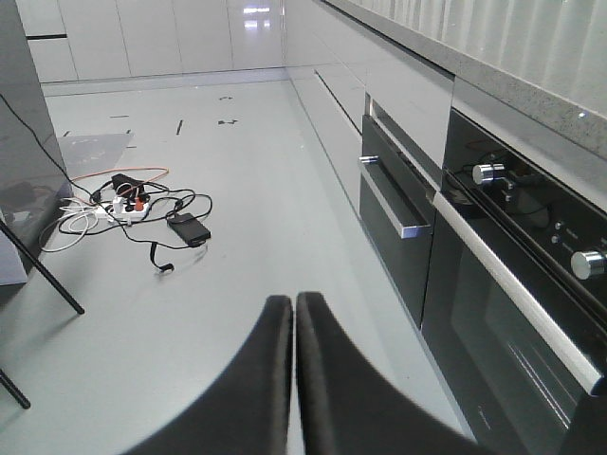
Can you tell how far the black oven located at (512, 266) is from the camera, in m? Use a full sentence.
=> The black oven located at (512, 266) is at a depth of 0.699 m.
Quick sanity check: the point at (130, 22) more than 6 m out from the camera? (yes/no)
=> No
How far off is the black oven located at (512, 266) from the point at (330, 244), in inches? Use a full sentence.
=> The distance of the point at (330, 244) from the black oven located at (512, 266) is about 43.3 in.
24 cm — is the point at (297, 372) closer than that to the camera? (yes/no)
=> Yes
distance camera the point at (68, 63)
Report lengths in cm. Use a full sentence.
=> From the viewpoint of this photo, the point at (68, 63) is 345.4 cm away.
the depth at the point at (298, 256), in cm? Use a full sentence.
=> Seen from the camera, the point at (298, 256) lies at a depth of 171.8 cm.
